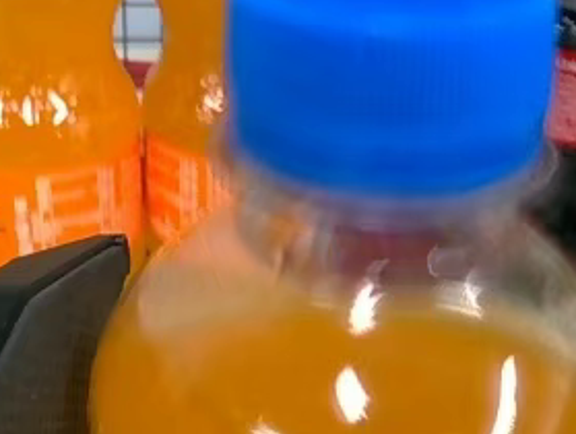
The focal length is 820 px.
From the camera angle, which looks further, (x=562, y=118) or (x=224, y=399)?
(x=562, y=118)

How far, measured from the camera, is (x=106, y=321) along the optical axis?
9.0 centimetres

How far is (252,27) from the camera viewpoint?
66mm

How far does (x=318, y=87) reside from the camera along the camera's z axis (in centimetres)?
6.4

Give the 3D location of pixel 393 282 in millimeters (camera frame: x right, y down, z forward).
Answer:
(10, 6, 76)

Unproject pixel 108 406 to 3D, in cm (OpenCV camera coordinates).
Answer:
(-1.7, 1.8, 7.8)

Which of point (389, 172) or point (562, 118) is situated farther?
point (562, 118)

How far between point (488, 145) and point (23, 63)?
0.187m

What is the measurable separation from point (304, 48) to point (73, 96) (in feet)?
0.603

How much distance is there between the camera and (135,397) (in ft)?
0.249

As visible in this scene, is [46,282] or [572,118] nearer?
[46,282]

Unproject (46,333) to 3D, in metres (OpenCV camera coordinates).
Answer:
(-0.022, 0.011, 0.077)

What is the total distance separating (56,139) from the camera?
0.235 meters

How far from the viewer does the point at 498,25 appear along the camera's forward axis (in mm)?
62

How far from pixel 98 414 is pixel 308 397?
0.022 metres

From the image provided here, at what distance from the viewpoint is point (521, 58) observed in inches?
2.55

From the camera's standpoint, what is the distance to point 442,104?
63 mm

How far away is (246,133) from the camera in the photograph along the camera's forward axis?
0.233ft

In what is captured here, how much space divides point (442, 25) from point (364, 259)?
0.076 feet
